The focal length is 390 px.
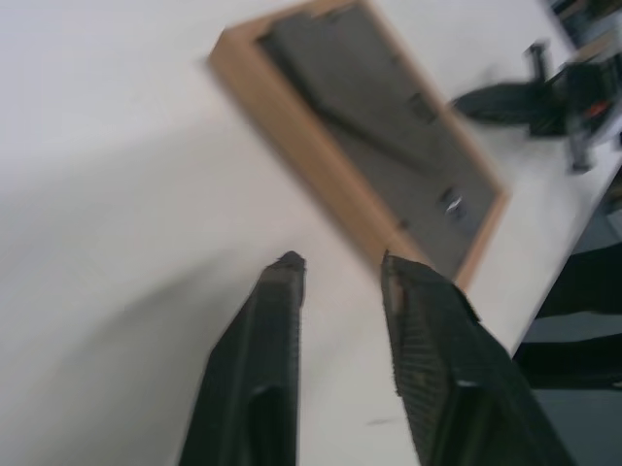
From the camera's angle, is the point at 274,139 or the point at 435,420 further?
the point at 274,139

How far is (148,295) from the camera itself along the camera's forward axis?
0.13 m

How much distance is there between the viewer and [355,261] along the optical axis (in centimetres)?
18.8

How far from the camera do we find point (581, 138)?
27.3cm

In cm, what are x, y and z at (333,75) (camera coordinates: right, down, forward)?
(1.1, -7.9, 18.9)

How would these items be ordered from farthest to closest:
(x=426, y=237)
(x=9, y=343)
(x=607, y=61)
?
(x=607, y=61), (x=426, y=237), (x=9, y=343)

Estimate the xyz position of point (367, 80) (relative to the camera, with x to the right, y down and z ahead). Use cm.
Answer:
(3.1, -8.4, 20.7)

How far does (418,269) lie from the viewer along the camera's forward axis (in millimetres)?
85

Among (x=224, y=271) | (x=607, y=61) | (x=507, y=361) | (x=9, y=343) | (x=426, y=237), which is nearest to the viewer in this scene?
(x=507, y=361)

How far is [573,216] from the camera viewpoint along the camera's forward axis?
37.0 cm

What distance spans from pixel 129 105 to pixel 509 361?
5.81 inches

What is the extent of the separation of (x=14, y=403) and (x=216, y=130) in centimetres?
11.7

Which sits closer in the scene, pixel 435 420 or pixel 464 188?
pixel 435 420

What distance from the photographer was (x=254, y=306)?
76 mm

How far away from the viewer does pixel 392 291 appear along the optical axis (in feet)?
0.27

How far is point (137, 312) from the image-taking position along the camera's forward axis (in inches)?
4.96

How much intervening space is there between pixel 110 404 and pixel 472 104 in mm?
296

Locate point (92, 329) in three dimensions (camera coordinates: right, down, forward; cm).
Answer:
(-6.8, 2.9, 11.8)

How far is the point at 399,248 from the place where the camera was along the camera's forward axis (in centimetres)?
18.2

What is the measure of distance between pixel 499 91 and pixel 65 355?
320mm

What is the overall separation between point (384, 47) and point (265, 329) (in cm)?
21.7

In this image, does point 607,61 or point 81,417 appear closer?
point 81,417

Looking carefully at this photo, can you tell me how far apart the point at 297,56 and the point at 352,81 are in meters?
0.03
